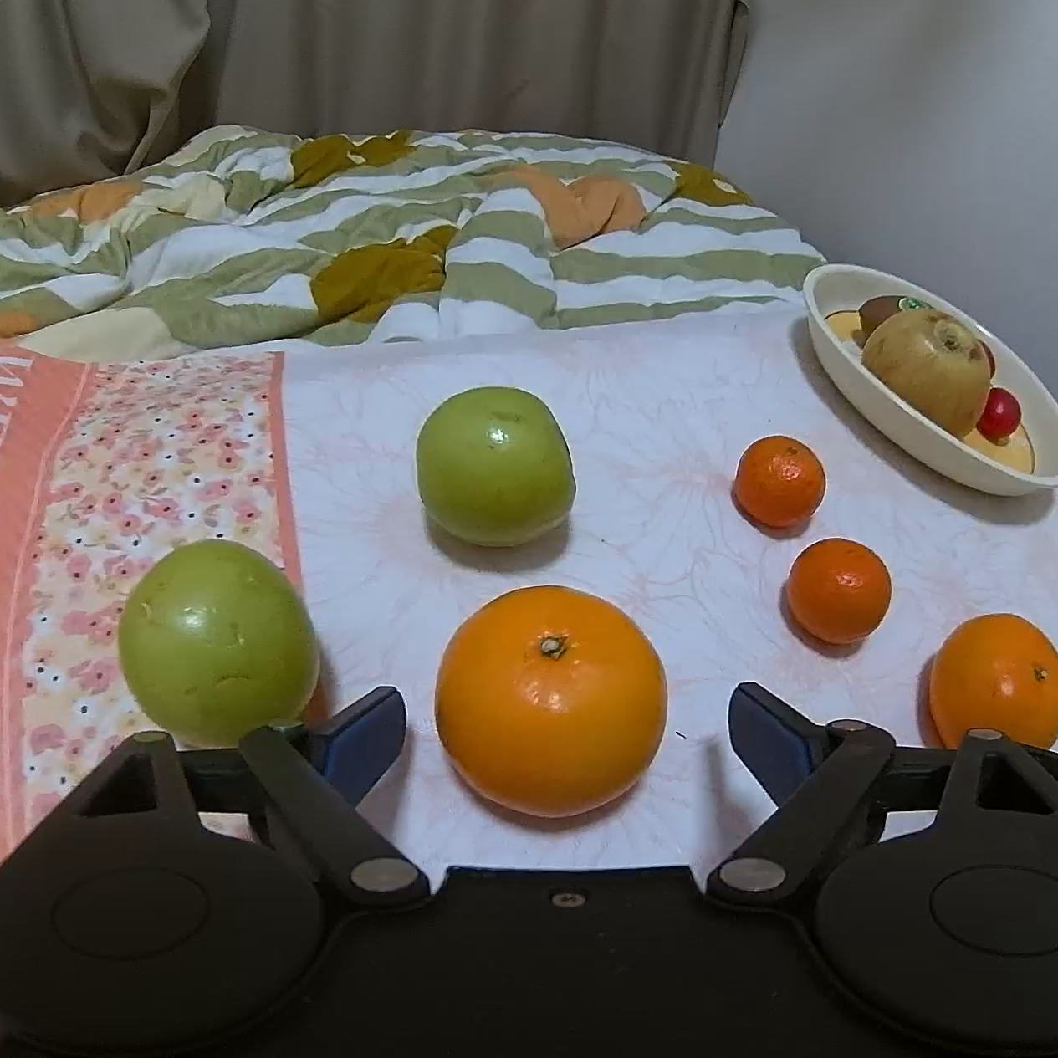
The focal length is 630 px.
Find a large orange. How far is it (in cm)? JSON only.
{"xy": [550, 699], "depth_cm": 13.4}
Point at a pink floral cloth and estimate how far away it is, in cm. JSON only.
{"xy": [151, 472], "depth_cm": 20.3}
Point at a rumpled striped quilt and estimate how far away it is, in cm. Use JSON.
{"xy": [319, 222], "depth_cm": 69.3}
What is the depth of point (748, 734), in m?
0.132
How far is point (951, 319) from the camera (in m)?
0.262
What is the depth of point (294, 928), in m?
0.049
